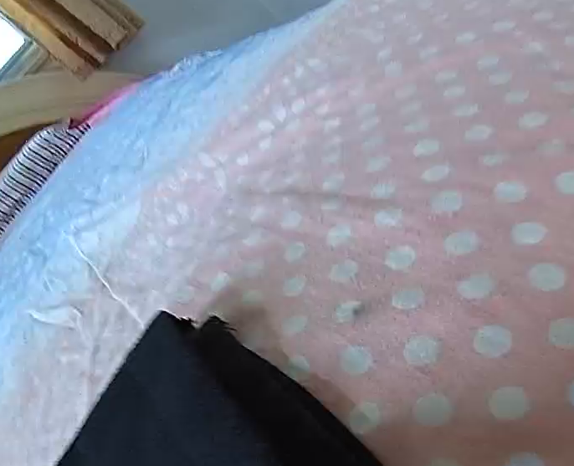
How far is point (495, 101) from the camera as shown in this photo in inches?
7.83

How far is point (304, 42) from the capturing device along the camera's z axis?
1.548 feet

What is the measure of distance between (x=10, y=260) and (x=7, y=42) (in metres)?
1.318

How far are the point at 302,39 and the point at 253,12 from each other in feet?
5.755

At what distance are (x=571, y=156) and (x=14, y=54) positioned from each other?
2.113m

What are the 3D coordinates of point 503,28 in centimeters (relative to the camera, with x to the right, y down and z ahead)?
(11.0, -11.5, 24.1)

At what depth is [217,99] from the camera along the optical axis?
1.824ft

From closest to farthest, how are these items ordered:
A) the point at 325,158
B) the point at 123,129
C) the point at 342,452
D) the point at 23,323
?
the point at 342,452 → the point at 325,158 → the point at 23,323 → the point at 123,129

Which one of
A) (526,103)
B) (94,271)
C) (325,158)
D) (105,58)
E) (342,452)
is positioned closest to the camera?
(342,452)

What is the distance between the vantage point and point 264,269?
22.1cm

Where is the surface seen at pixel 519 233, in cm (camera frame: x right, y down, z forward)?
(7.1, -0.4, 14.8)

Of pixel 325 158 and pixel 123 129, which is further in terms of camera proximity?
pixel 123 129

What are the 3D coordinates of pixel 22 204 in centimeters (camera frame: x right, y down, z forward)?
(-77.9, -12.8, 140.3)

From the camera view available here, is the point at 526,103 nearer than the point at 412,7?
Yes

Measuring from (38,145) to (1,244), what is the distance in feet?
1.263

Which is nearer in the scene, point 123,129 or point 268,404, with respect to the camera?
point 268,404

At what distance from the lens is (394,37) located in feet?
1.045

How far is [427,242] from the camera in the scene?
0.168 metres

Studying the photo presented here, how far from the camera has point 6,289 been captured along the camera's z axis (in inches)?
29.82

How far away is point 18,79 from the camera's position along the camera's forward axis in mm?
1660

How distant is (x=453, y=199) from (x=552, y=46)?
105 mm

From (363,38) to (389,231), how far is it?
0.228 m

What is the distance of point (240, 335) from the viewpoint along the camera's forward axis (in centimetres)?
20.0
